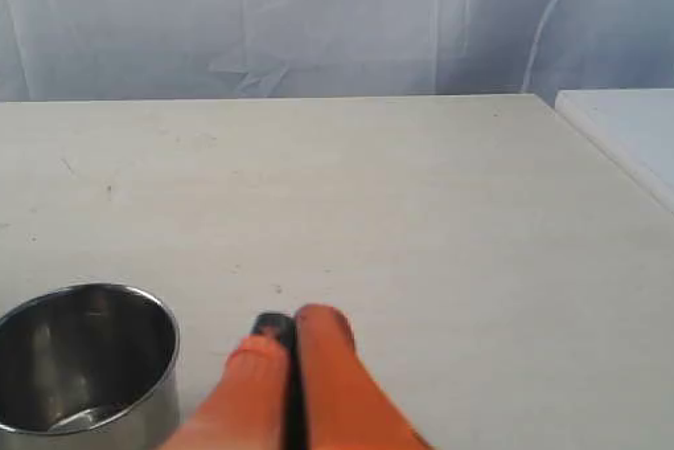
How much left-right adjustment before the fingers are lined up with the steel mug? left: 113 mm
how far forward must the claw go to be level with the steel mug roughly 166 mm
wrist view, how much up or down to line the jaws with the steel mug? down: 135 mm
